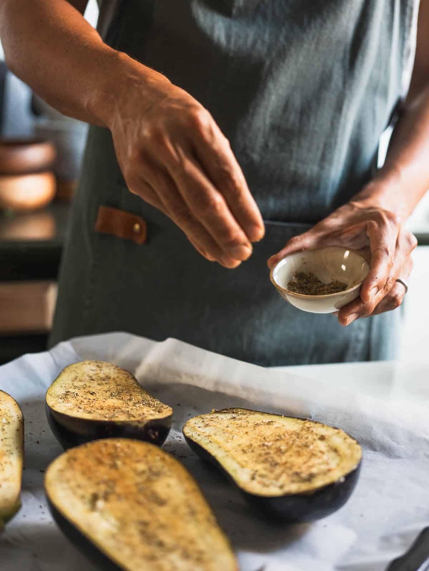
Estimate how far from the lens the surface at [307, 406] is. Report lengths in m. Around 0.739 m.
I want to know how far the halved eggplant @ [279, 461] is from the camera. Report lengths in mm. Around 636 mm.
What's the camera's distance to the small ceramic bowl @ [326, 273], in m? Around 0.805 m.
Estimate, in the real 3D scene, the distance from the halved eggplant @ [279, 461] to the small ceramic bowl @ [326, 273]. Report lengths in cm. Around 21.7 cm.
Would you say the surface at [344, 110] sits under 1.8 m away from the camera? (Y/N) Y.
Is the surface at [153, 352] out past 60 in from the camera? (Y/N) N.
